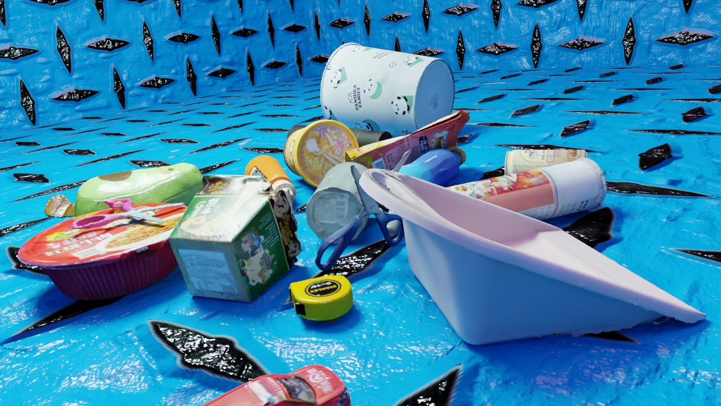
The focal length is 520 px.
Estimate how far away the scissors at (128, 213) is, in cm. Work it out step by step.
Opposite edges: (71, 228), (185, 206)
True size across the view ≈ 14.2 cm
Apparent size = √((185 - 71)² + (228 - 206)²) = 116 px
Distance from the camera = focal length · true size / apparent size = 520 · 14.2 / 116 = 63.7 cm
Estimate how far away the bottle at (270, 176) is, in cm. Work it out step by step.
Opposite edges: (247, 164), (296, 194)
True size across the view ≈ 9.6 cm
Apparent size = √((296 - 247)² + (194 - 164)²) = 57 px
Distance from the camera = focal length · true size / apparent size = 520 · 9.6 / 57 = 87.6 cm
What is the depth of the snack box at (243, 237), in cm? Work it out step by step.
Opposite edges: (169, 241), (300, 242)
True size across the view ≈ 14.5 cm
Apparent size = √((300 - 169)² + (242 - 241)²) = 131 px
Distance from the camera = focal length · true size / apparent size = 520 · 14.5 / 131 = 57.6 cm
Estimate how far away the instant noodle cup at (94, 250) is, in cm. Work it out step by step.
Opposite edges: (18, 252), (186, 210)
True size across the view ≈ 20.9 cm
Apparent size = √((186 - 18)² + (252 - 210)²) = 173 px
Distance from the camera = focal length · true size / apparent size = 520 · 20.9 / 173 = 62.8 cm
